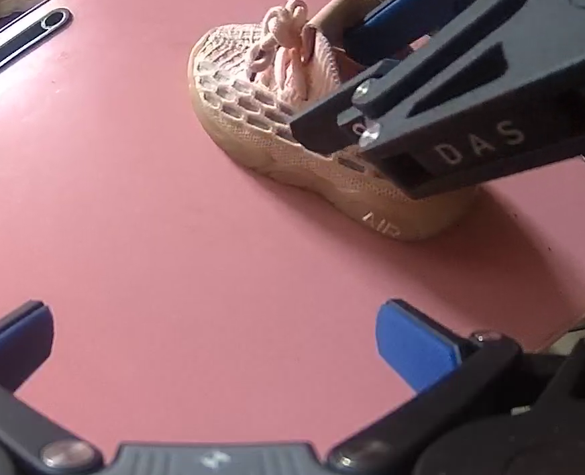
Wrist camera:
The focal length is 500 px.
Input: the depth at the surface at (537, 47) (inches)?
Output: 2.8 inches
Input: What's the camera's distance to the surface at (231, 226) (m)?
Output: 0.230 meters
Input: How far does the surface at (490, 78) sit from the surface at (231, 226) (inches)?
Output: 6.3 inches
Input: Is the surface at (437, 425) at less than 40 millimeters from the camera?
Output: no
